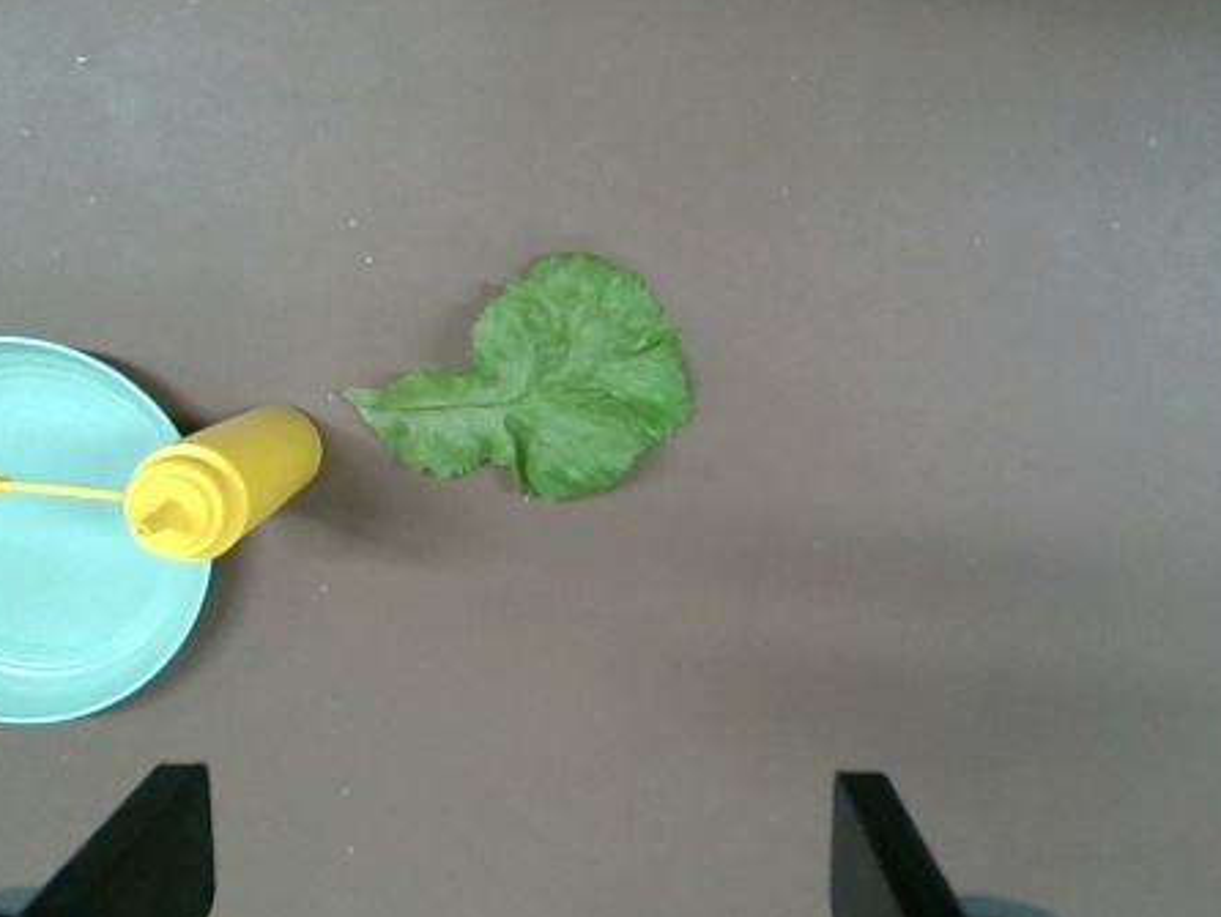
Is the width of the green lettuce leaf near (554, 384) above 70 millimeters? Yes.
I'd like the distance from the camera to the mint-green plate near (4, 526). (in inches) 21.7 inches.
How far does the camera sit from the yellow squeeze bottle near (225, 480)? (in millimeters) 428 millimeters.
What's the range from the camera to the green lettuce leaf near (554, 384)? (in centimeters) 54.2 centimeters.
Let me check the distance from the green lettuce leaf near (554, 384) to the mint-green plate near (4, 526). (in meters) 0.298 meters.
